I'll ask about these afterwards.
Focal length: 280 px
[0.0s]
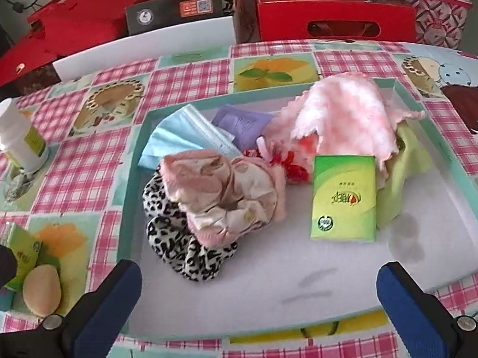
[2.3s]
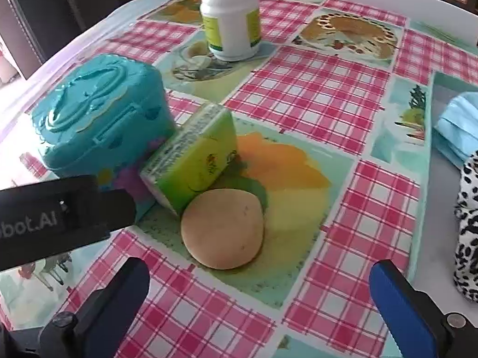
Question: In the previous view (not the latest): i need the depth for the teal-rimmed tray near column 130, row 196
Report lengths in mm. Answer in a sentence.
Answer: The distance from the camera to the teal-rimmed tray near column 130, row 196 is 230mm.

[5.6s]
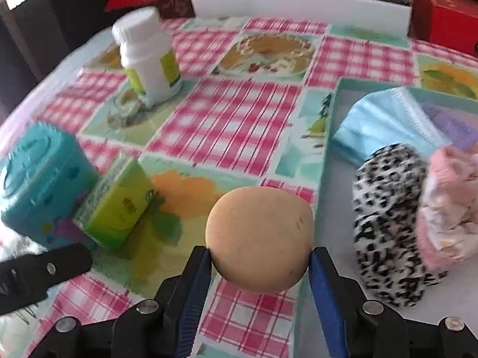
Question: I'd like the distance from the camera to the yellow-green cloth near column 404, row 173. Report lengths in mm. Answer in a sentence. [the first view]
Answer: The yellow-green cloth near column 404, row 173 has a depth from the camera of 200mm.

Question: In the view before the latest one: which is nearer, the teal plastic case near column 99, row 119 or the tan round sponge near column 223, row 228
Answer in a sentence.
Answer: Comparing the teal plastic case near column 99, row 119 and the tan round sponge near column 223, row 228, the smaller distance from the camera belongs to the teal plastic case.

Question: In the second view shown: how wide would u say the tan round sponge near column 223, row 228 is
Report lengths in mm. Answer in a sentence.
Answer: The true width of the tan round sponge near column 223, row 228 is 51mm.

